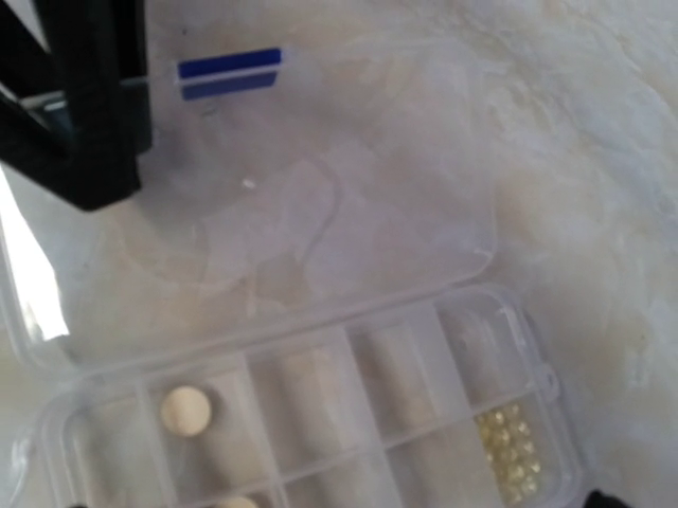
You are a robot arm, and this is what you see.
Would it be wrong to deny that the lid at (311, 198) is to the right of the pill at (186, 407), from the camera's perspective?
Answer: yes
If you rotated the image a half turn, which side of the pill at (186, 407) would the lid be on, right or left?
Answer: left
